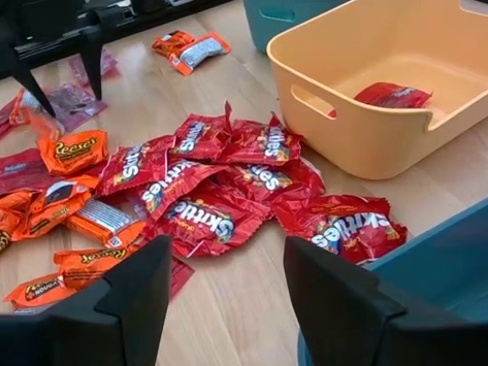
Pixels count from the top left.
How far is the orange candy packet at <85, 264> from where the fingertips are? No need to be exact. Tell me briefly.

148 mm.

How far is the orange bin at <433, 46> from where the fingertips are? No need to be exact. Tell me briefly.

360 mm.

How far is the blue bin at <274, 15> from where the fingertips are? No need to be exact. Tell me briefly.

342 mm.

